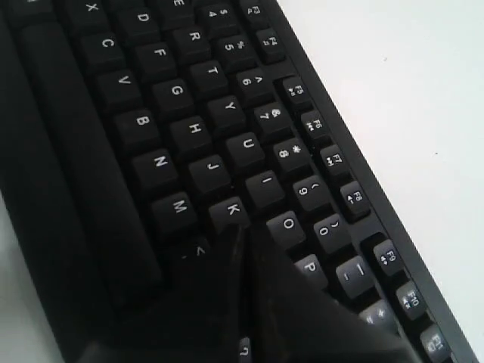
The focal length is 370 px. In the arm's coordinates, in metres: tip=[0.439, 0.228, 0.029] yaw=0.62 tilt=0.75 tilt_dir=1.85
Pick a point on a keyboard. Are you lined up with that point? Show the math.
Keyboard: at (163, 122)
Going straight down, the gripper lands at: (227, 274)
Offset right in the picture ~ -0.028 m
Offset up in the picture ~ 0.059 m
Picture right, in the arm's axes = (cos(yaw), sin(yaw)) = (cos(0.62), sin(0.62)) = (0.814, 0.581)
Picture up, in the arm's axes = (-sin(yaw), cos(yaw)) = (-0.581, 0.814)
Move = offset right * picture right + offset up * picture up = -0.028 * (0.814, 0.581) + 0.059 * (-0.581, 0.814) = (-0.057, 0.032) m
New position = tip + move = (0.439, 0.228) + (-0.057, 0.032) = (0.382, 0.260) m
Distance to move = sqrt((-0.057)**2 + 0.032**2) = 0.065 m
Lined up (within 0.02 m)? 0.065 >= 0.02, so no
